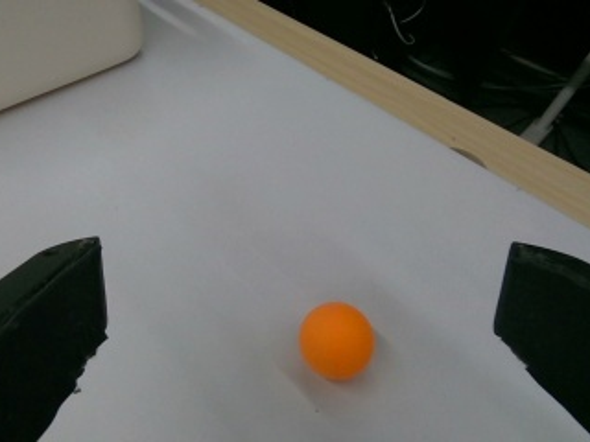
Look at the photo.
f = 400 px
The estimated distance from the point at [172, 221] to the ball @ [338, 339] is 14.1 cm.
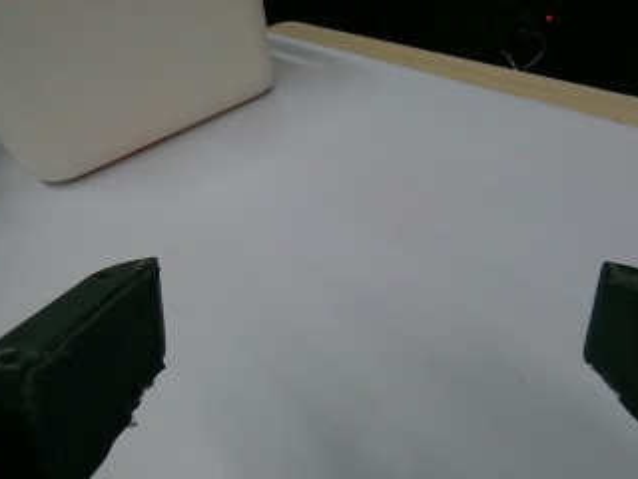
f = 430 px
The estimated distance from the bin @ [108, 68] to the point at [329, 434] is 30.5 cm.
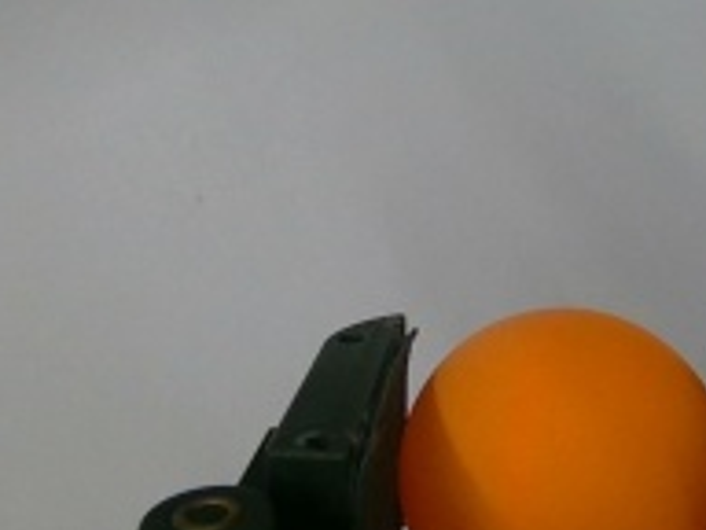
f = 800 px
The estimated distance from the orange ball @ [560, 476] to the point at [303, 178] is 18.3 cm.
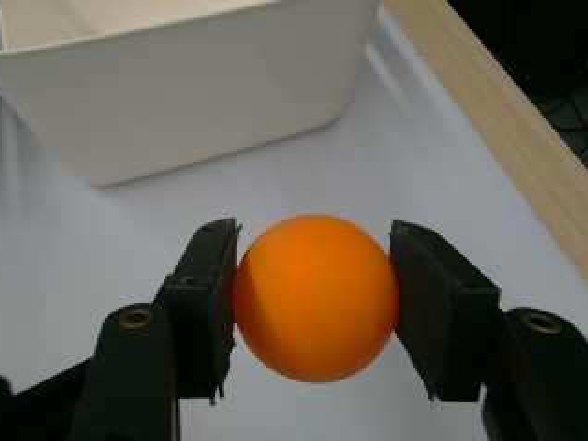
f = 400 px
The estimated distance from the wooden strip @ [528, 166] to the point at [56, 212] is 42.5 cm.
